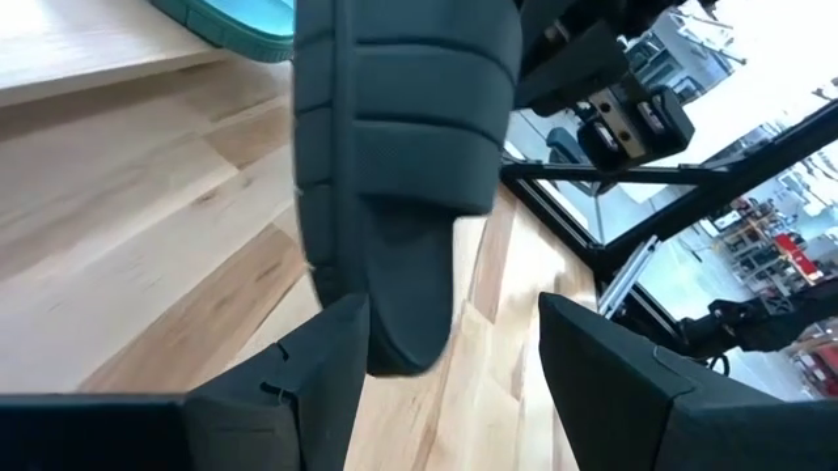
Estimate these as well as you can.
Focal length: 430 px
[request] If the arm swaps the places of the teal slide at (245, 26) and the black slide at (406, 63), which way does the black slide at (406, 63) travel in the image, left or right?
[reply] left
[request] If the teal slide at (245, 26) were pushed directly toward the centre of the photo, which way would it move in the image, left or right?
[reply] right
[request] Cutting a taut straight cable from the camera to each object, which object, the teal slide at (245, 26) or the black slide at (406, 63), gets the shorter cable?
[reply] the black slide
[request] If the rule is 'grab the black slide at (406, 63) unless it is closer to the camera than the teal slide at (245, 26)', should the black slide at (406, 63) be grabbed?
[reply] no
